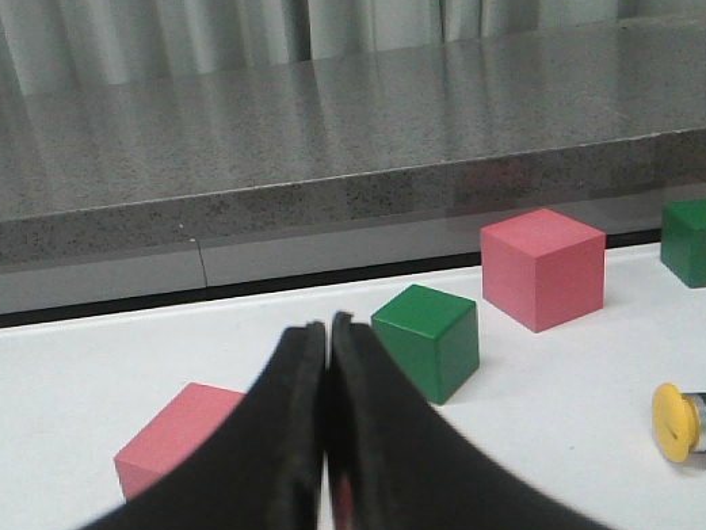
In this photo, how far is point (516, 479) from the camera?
0.073m

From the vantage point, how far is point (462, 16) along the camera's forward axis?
1086mm

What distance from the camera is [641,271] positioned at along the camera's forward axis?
53.0 cm

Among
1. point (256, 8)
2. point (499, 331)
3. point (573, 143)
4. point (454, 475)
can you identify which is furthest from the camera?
point (256, 8)

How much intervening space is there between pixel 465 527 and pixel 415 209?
1.589 feet

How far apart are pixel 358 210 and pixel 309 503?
46.2 cm

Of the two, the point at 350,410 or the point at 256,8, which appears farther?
the point at 256,8

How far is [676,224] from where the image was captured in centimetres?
50.4

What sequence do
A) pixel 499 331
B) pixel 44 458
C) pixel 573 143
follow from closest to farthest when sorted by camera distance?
pixel 44 458 < pixel 499 331 < pixel 573 143

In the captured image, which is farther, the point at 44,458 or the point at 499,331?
the point at 499,331

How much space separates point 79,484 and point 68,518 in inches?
0.99

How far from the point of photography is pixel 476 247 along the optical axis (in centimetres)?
56.5

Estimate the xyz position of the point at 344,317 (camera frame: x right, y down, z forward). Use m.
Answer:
(-0.002, 0.010, 0.125)

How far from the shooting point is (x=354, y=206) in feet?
1.759

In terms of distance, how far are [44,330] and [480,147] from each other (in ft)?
1.289

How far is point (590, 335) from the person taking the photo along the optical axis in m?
0.464

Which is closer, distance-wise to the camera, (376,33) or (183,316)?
(183,316)

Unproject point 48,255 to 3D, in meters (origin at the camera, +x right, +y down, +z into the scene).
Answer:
(-0.250, -0.008, 0.538)

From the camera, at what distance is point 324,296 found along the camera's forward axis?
55.1cm

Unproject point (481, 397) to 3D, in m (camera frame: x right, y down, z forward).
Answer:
(0.078, 0.080, 0.418)

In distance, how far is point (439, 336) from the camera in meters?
0.397

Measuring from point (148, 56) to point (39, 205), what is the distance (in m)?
0.644

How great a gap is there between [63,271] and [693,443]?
464 mm
